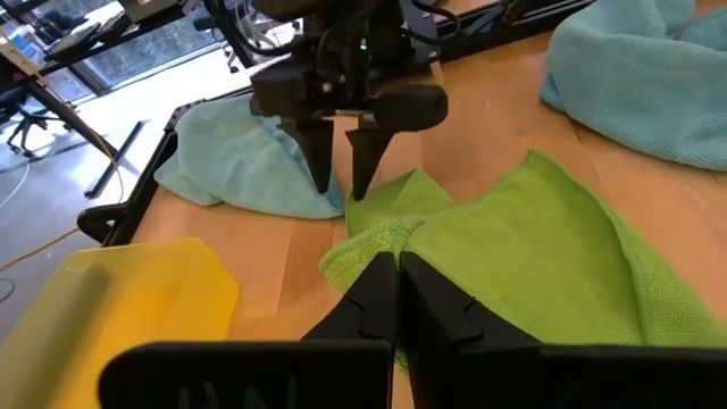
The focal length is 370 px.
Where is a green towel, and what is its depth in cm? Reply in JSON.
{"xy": [534, 245], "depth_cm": 27.3}
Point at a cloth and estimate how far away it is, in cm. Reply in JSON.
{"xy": [637, 57], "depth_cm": 27.7}
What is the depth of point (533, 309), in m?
0.244
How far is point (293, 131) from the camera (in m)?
0.336
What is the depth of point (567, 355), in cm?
3.5
